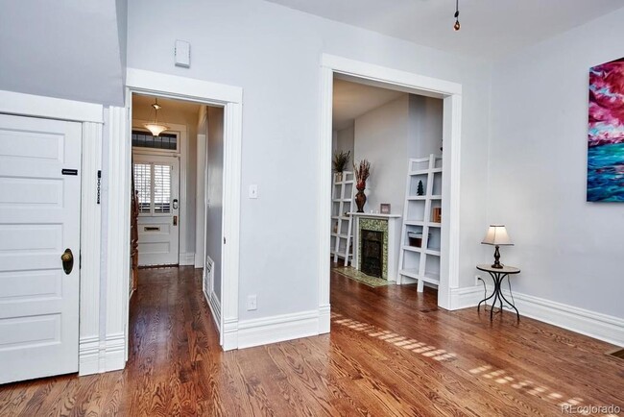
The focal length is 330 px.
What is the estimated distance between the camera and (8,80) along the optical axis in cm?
207

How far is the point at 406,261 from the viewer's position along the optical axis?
16.6 feet

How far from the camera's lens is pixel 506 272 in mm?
3406

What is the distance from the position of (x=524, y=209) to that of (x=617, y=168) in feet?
2.94

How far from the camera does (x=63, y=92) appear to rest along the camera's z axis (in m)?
2.18

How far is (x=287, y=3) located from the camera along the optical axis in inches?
111

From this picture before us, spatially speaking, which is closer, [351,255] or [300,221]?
[300,221]

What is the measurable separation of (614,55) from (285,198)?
126 inches

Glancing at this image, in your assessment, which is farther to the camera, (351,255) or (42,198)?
(351,255)

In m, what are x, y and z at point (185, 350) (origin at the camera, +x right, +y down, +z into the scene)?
(-1.02, 1.15, 2.67)

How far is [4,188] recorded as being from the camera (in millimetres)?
2098

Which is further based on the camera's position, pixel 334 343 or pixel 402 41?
pixel 402 41

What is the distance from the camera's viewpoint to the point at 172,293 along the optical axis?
4.34 meters

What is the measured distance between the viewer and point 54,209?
7.27 ft

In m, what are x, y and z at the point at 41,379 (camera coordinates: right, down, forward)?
(-1.80, 1.13, 2.18)

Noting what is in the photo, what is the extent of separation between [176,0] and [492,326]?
13.2 ft

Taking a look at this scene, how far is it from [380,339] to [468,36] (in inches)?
123

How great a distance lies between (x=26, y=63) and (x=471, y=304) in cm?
460

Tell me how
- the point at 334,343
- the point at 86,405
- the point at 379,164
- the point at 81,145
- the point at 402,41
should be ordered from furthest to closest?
the point at 379,164 → the point at 402,41 → the point at 334,343 → the point at 81,145 → the point at 86,405

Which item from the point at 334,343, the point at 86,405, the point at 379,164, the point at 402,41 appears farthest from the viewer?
the point at 379,164

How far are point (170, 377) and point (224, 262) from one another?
0.88 m

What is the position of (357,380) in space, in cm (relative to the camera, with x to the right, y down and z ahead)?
(31, 116, 222)

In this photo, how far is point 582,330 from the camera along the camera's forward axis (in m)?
3.09
